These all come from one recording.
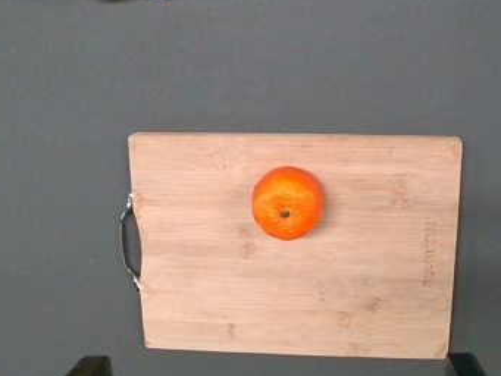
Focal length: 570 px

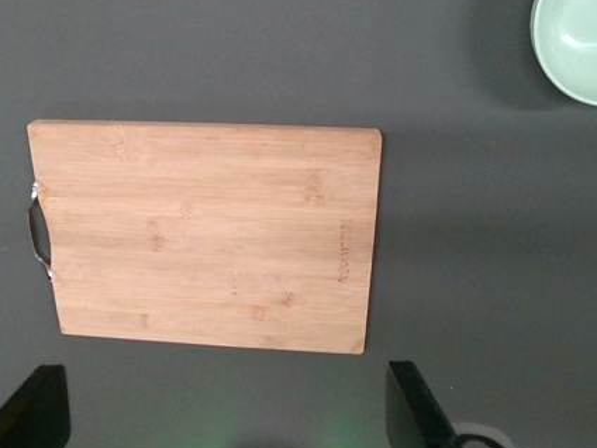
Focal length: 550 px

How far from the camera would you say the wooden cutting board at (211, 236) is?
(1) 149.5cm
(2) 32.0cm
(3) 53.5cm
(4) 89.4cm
(3) 53.5cm
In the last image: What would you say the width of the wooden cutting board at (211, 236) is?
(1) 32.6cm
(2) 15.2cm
(1) 32.6cm
